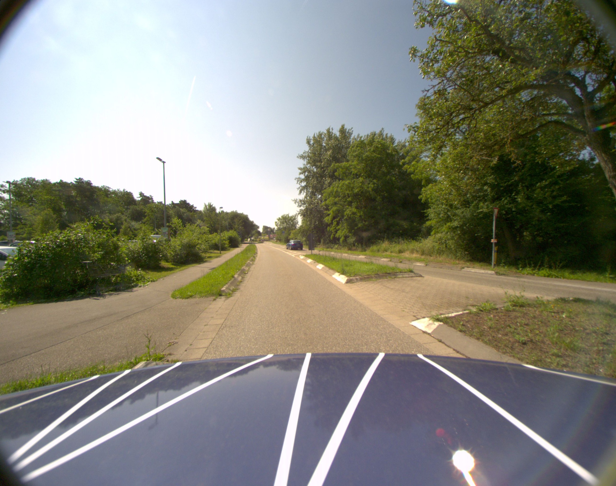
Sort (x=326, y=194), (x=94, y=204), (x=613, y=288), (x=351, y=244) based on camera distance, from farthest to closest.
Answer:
1. (x=94, y=204)
2. (x=351, y=244)
3. (x=326, y=194)
4. (x=613, y=288)

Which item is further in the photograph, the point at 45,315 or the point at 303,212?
the point at 303,212

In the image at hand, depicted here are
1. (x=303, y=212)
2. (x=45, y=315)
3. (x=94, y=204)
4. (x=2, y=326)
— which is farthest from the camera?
(x=94, y=204)

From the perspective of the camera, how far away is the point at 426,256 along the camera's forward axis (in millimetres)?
15967

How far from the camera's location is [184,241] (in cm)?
1741

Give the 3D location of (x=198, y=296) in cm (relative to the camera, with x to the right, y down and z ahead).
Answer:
(-328, 151, 641)

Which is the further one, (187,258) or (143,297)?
(187,258)

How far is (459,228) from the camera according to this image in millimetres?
11536

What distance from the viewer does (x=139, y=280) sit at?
9296 mm

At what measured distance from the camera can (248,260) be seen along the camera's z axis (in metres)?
15.8

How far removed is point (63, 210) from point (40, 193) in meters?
17.2

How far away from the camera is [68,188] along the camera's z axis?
65.5m

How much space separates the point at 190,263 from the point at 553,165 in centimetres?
1969

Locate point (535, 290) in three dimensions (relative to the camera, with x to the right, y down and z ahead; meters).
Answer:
(7.14, 1.43, 6.83)

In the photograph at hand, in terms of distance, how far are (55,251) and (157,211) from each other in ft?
253

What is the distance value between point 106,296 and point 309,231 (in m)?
33.6

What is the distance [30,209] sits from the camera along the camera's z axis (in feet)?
206

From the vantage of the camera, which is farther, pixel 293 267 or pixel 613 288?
pixel 293 267

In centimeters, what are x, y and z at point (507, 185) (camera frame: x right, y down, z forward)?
(1032, -311, 1127)

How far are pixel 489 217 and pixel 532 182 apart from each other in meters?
2.17

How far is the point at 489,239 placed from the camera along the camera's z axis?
13176mm

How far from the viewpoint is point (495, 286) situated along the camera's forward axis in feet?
24.6

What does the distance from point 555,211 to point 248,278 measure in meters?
14.0
